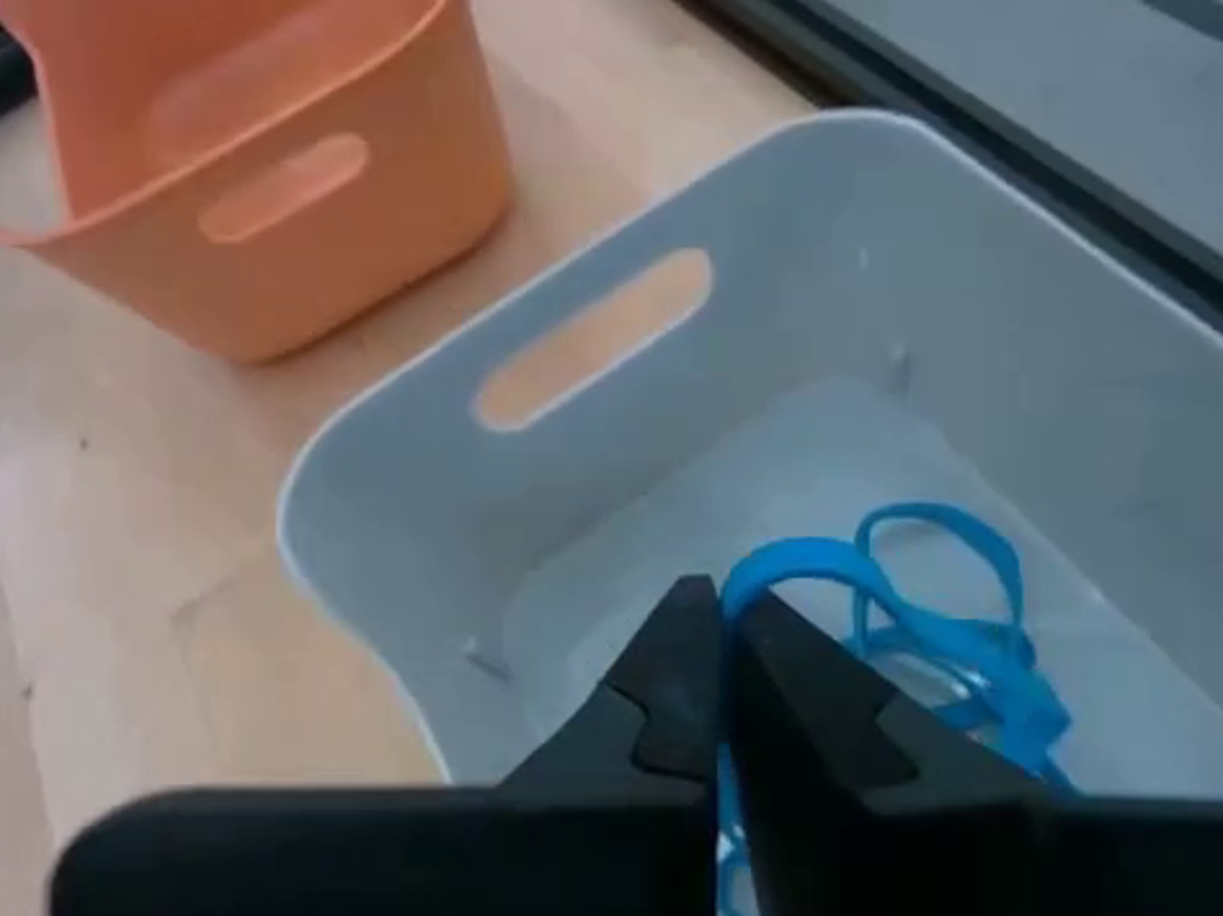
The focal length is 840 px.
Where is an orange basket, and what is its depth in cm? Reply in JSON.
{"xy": [277, 132], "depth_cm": 20.6}
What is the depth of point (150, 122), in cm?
35.0
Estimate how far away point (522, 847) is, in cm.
3.5
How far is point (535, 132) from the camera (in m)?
0.304
